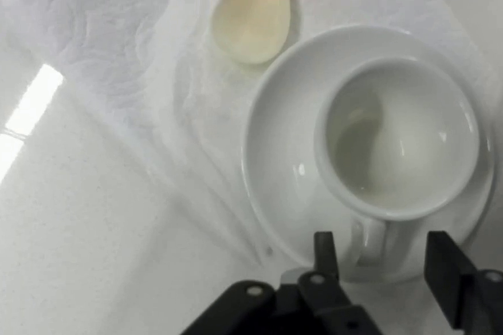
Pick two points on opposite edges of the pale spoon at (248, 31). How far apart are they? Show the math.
Physical size ~ 3.7 cm
Edge pixels: (209, 31), (289, 31)
Size in the image = 289 - 209 = 80 px
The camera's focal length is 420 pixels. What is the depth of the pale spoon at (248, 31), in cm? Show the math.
Depth = focal length * physical size / size in the image = 420 * 3.7 / 80 = 19.4 cm
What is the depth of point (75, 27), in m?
0.192
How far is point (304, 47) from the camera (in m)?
0.188
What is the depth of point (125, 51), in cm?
19.6
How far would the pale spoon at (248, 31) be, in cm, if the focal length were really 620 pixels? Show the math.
Depth = focal length * physical size / size in the image = 620 * 3.7 / 80 = 28.7 cm
